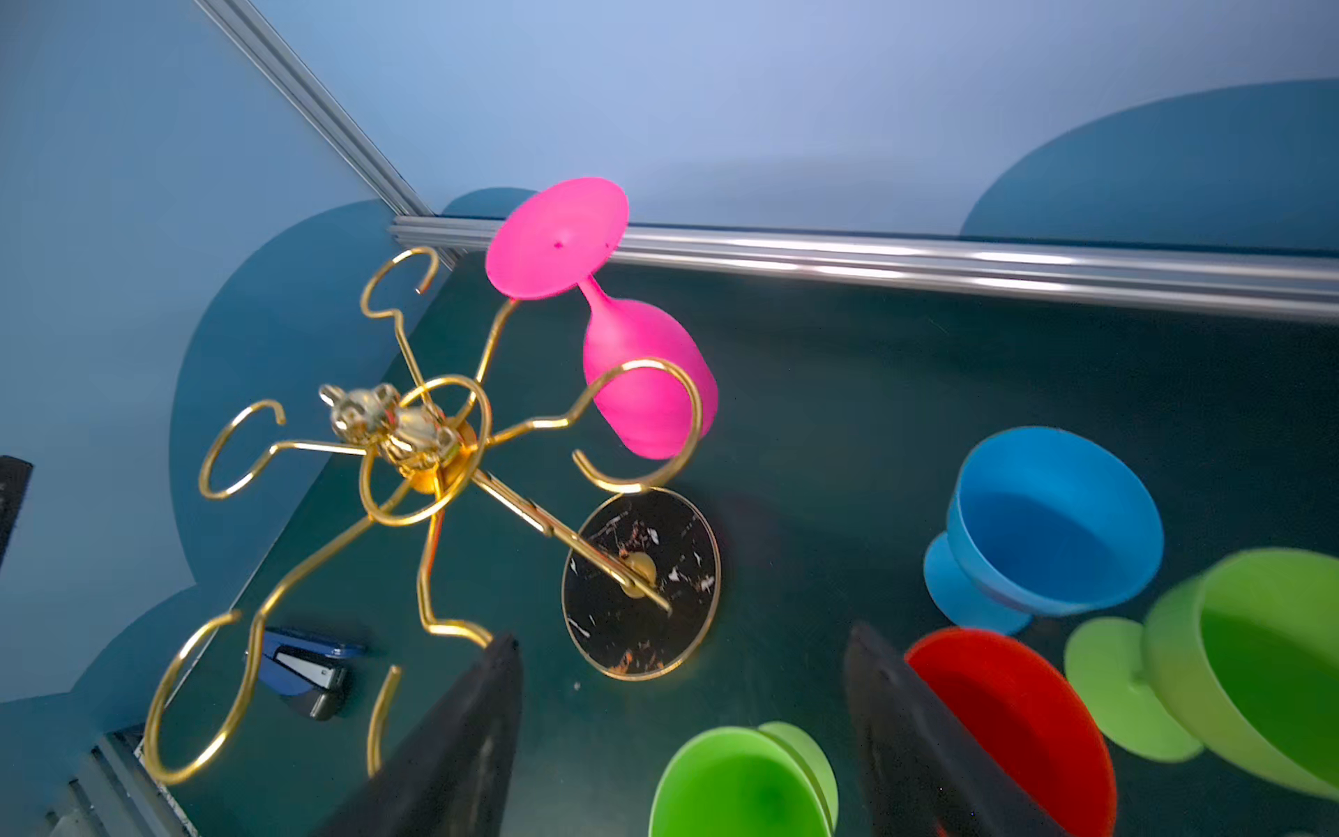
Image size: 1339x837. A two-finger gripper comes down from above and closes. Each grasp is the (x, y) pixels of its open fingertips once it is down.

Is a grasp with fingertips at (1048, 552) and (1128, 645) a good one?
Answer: Yes

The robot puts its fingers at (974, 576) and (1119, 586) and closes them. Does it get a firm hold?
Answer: No

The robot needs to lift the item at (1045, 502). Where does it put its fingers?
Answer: [[946, 575], [1154, 588]]

